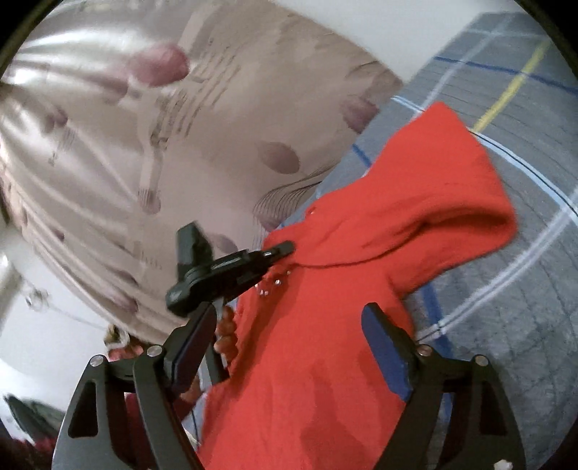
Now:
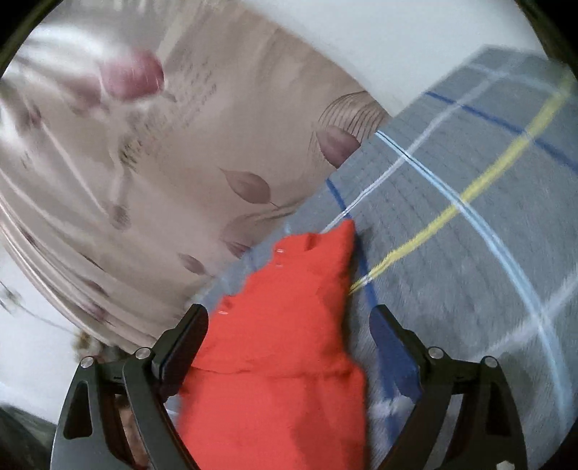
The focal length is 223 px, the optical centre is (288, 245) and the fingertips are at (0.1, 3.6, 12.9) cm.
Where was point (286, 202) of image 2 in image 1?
[315, 170]
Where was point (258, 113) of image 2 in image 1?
[281, 87]
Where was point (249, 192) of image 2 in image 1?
[278, 163]
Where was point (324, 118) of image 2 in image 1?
[343, 88]
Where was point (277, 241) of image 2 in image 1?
[307, 206]
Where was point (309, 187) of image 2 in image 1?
[336, 154]
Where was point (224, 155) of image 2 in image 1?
[252, 128]
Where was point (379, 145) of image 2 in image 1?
[396, 107]
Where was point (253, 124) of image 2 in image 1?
[277, 98]
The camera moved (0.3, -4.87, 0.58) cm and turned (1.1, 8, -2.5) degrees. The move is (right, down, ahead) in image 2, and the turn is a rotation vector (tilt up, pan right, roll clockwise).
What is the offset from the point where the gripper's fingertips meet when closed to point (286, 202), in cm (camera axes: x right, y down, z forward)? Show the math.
Match in image 1: (315, 170)
Lens distortion: too large to triangulate
Depth ≈ 37.0 cm
Right of the camera = (x - centre x) · depth / focal length = (286 - 288) · 37.0 / 223 = -0.3 cm
Down from the camera = (y - centre y) · depth / focal length = (202 - 245) · 37.0 / 223 = -7.1 cm
From the fingertips = (right, down, depth) - fingertips = (-0.3, -7.1, 37.0) - (0.1, 3.6, 12.9) = (-0.4, -10.7, 24.1) cm
Would closing now pinch that exact spot? no
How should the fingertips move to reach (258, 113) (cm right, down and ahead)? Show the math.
Match in image 1: (281, 87)
Lens distortion: too large to triangulate
Depth ≈ 26.9 cm
Right of the camera ≈ -4.2 cm
Down from the camera ≈ -18.3 cm
From the fingertips = (right, down, depth) - fingertips = (-4.2, -18.3, 26.9) - (0.1, 3.6, 12.9) = (-4.3, -21.9, 14.0) cm
Would closing now pinch that exact spot? no
